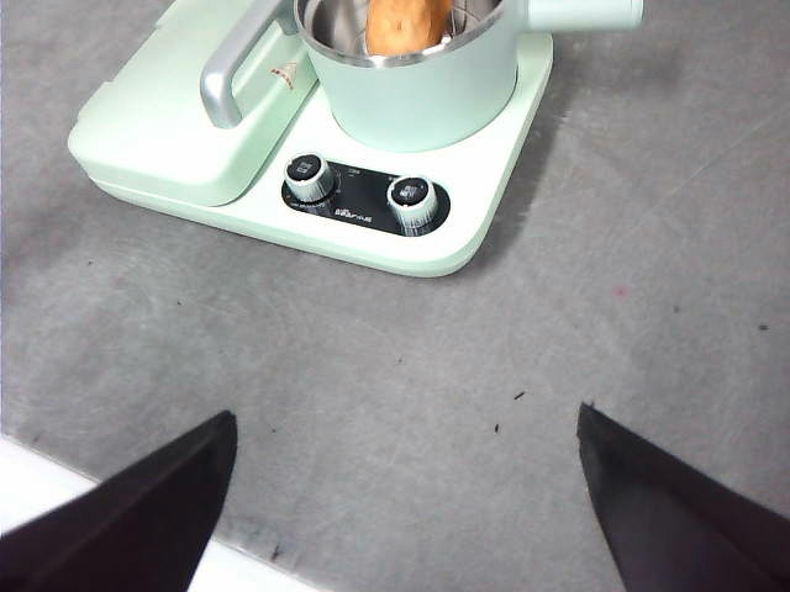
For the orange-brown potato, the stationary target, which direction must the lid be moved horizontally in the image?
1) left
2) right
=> 2) right
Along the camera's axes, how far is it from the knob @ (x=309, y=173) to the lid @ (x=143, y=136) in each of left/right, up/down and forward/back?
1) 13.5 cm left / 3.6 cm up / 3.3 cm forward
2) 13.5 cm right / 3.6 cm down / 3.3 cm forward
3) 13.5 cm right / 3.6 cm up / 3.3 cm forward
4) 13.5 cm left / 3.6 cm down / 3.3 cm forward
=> 1) 13.5 cm left / 3.6 cm up / 3.3 cm forward
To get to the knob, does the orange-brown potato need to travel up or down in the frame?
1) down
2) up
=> 1) down
